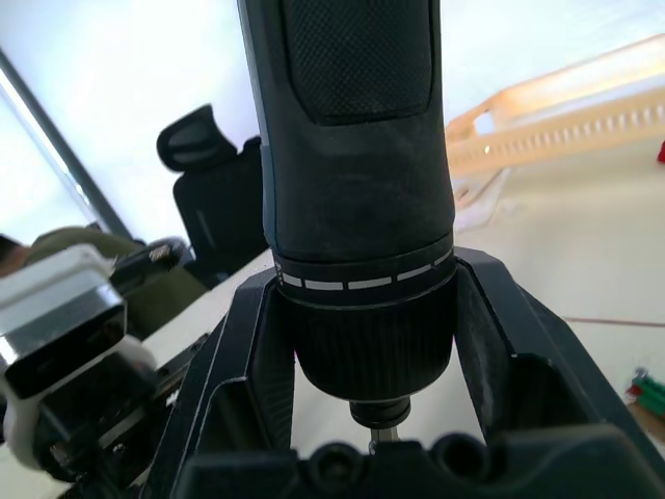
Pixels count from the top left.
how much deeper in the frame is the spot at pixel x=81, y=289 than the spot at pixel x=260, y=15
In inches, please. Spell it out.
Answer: three inches
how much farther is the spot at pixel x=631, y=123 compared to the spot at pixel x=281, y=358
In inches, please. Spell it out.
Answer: ten inches
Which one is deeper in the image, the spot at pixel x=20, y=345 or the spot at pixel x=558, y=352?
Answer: the spot at pixel x=20, y=345
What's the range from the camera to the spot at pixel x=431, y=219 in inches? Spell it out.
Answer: three inches
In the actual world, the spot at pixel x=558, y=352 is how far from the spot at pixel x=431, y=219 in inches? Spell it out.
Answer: one inch
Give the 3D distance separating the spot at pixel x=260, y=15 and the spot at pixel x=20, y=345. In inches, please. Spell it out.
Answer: five inches
